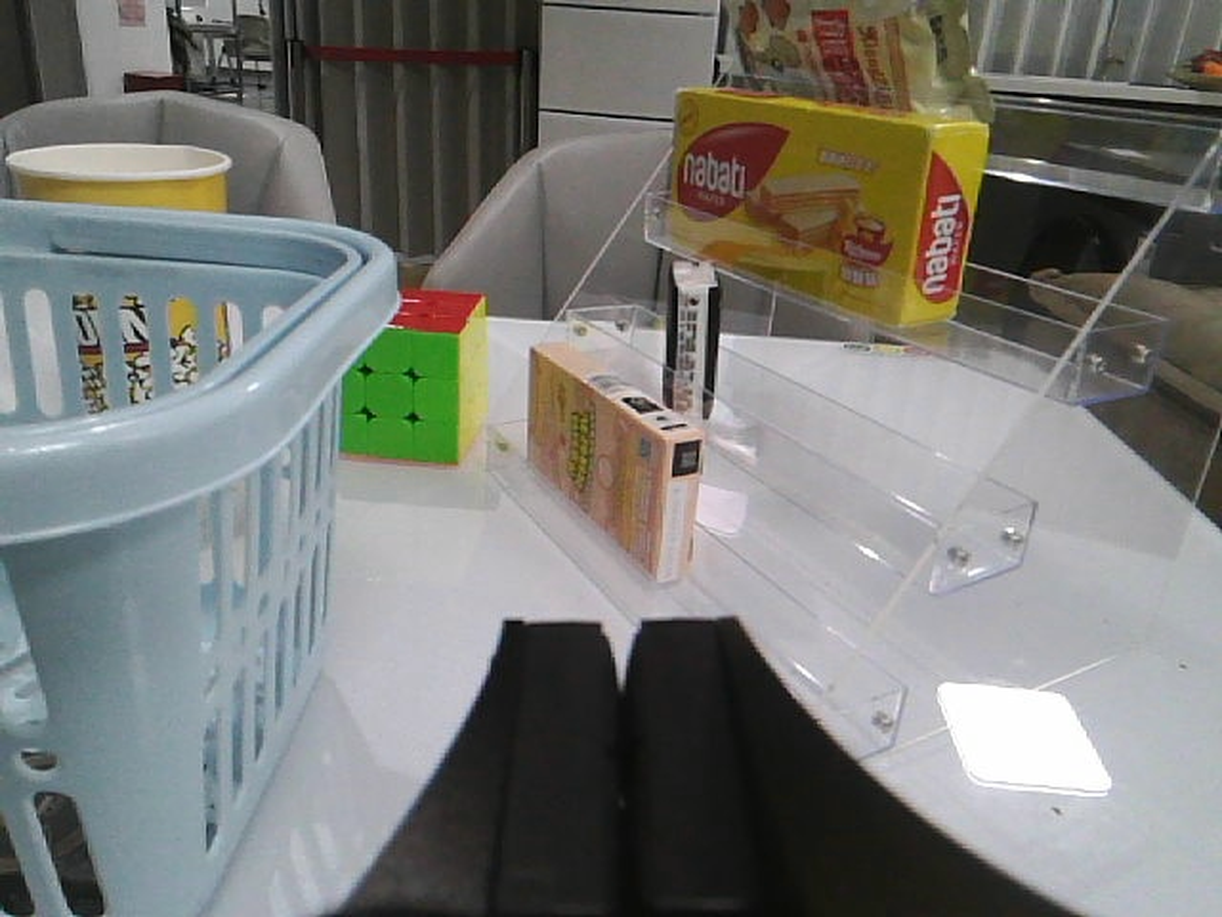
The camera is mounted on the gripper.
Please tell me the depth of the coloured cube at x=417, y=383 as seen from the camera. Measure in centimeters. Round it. 58 cm
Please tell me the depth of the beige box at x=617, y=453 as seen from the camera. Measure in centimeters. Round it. 49 cm
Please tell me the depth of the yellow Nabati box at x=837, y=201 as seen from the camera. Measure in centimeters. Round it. 45 cm
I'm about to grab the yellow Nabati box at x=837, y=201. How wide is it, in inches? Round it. 4 in
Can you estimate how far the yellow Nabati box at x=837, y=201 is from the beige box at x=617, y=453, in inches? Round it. 7 in
